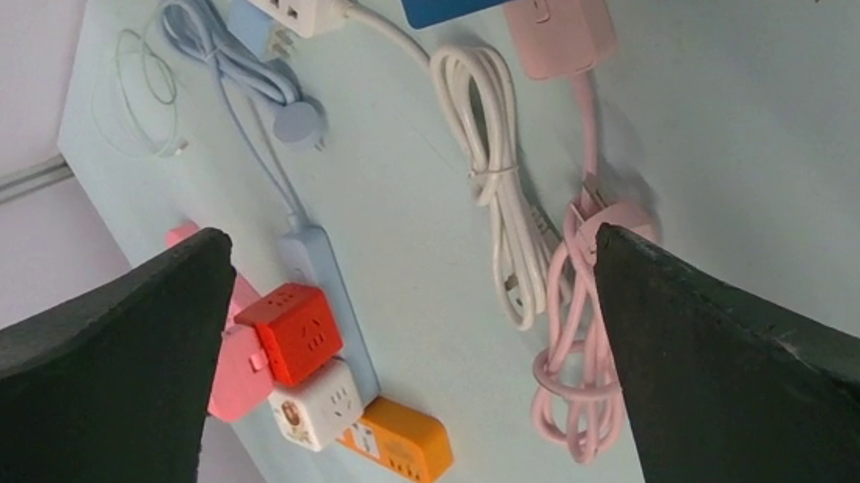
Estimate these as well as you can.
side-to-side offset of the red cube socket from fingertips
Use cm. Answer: left by 10.0 cm
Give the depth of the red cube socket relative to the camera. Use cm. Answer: roughly 54.7 cm
